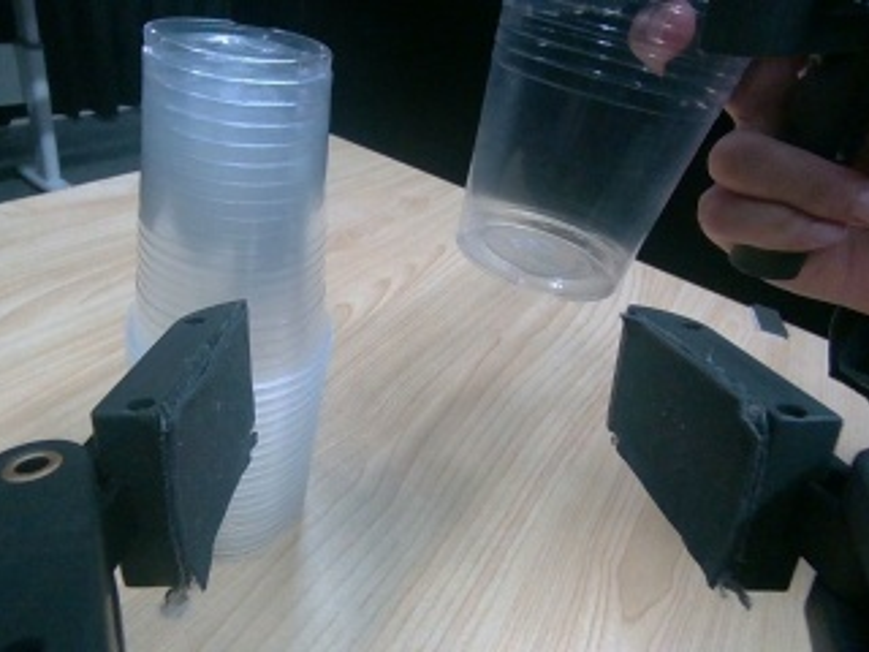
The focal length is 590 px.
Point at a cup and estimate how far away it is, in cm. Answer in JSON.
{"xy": [598, 120], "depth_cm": 13.1}
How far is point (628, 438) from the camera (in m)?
0.098
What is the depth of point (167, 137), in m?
0.153
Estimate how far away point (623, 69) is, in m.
0.125
